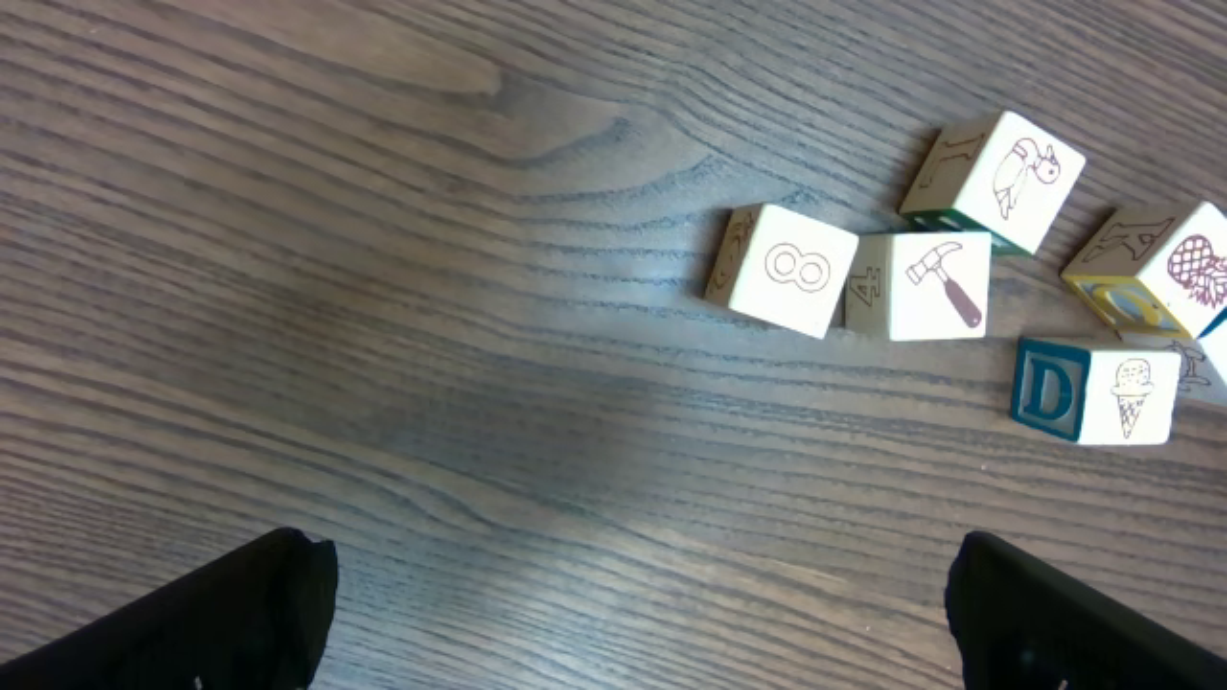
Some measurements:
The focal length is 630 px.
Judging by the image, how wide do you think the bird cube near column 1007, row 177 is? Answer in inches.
Roughly 1.6 in
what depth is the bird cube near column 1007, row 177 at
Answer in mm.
Roughly 172 mm
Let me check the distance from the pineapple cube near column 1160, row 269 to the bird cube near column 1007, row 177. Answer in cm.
Roughly 5.7 cm
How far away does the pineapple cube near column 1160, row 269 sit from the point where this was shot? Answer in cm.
Roughly 18.1 cm
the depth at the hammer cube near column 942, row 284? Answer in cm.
Roughly 17.4 cm
